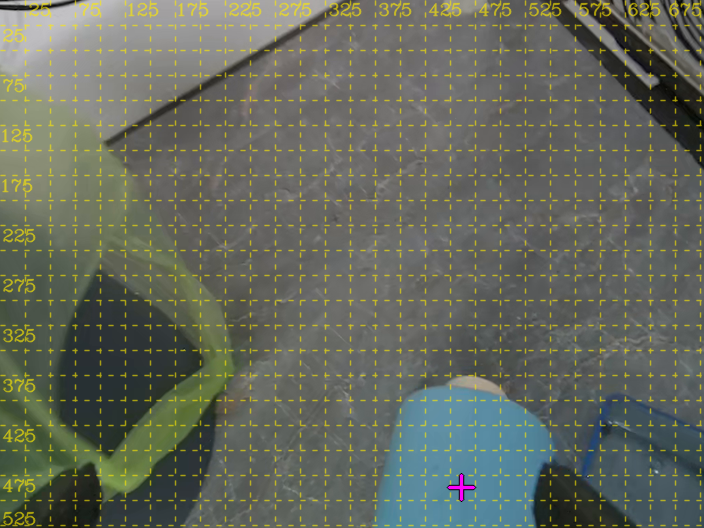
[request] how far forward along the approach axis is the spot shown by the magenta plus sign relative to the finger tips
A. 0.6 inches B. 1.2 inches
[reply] B
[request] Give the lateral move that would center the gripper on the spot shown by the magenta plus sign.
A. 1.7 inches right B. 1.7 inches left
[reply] A
